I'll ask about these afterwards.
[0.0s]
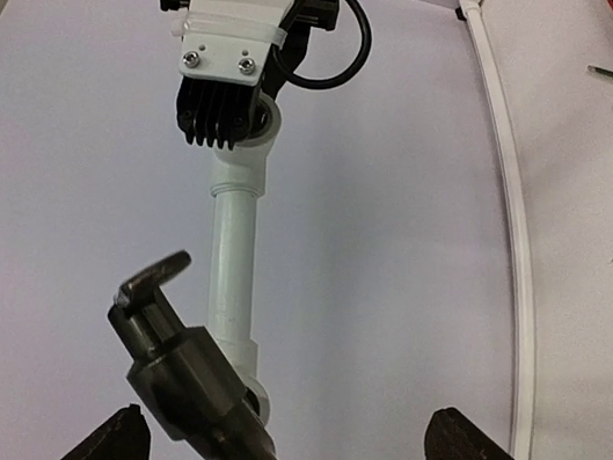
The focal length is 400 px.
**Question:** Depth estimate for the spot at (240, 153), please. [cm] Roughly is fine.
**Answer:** around 22 centimeters

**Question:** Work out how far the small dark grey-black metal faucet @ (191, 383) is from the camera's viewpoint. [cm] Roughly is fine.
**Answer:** around 10 centimeters

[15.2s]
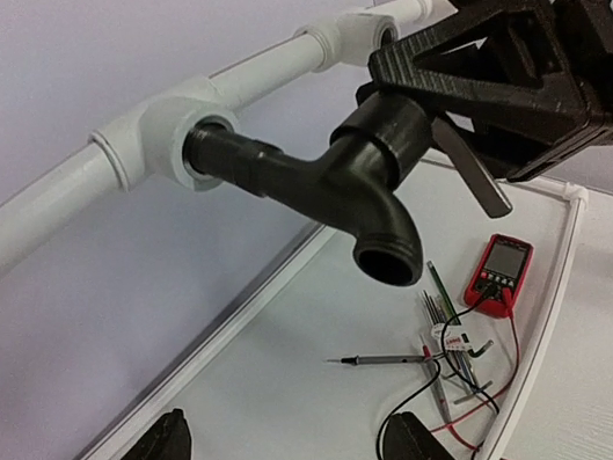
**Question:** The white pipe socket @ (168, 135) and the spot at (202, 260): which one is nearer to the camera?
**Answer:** the white pipe socket @ (168, 135)

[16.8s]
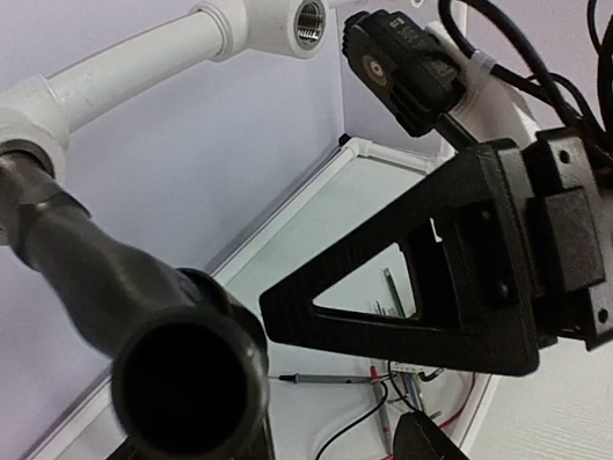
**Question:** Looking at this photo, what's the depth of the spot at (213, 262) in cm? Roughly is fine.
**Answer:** around 60 centimeters

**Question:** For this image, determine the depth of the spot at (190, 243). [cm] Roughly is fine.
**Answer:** around 55 centimeters

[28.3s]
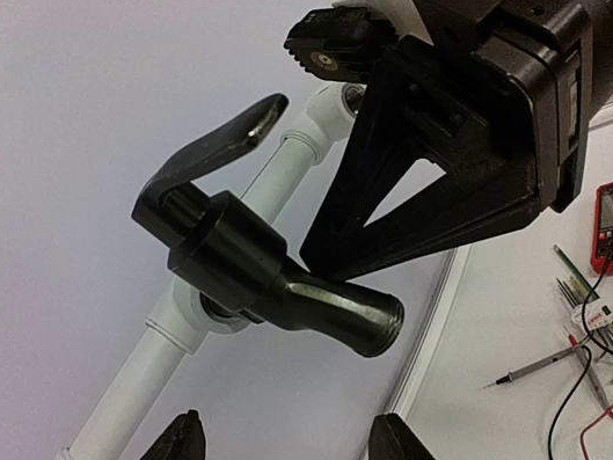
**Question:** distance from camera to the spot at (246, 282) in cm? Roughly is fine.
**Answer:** around 12 centimeters

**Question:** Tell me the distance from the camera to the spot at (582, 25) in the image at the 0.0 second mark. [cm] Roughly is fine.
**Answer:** around 36 centimeters

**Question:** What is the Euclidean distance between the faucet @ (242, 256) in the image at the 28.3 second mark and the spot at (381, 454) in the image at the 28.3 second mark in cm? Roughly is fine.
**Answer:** around 7 centimeters

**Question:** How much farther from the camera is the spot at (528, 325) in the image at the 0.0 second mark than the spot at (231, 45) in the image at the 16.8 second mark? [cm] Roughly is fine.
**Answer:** 28 centimeters

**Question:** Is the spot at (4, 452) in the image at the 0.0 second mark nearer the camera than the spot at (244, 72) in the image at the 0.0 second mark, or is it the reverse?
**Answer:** the spot at (244, 72) in the image at the 0.0 second mark

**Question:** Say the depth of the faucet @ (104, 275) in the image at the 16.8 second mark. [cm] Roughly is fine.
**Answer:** around 6 centimeters

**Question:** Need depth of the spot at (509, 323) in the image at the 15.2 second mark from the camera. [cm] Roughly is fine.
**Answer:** around 48 centimeters

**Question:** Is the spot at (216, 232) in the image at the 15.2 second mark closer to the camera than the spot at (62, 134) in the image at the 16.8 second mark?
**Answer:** no

